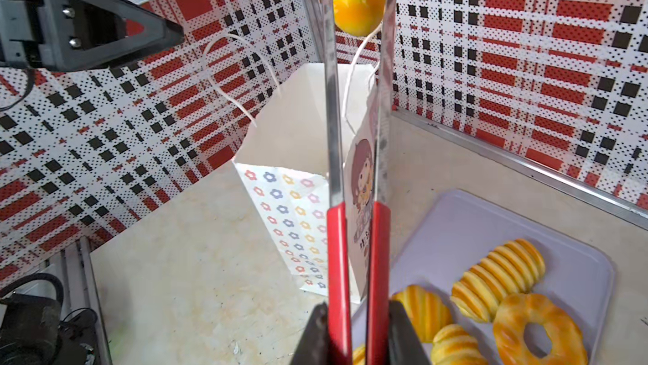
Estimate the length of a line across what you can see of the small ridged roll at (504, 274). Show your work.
Real size ≈ 14.0 cm
Edges: (460, 310), (536, 250)
Apparent size = √((536 − 460)² + (310 − 250)²) = 97 px
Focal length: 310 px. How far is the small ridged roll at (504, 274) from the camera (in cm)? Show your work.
Distance from the camera = focal length × real size ÷ apparent size = 310 × 14.0 ÷ 97 = 44.7 cm
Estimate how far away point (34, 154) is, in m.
0.591
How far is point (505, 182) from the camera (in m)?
0.584
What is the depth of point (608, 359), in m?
0.370
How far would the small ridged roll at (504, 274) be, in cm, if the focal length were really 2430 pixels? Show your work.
Distance from the camera = focal length × real size ÷ apparent size = 2430 × 14.0 ÷ 97 = 350.7 cm
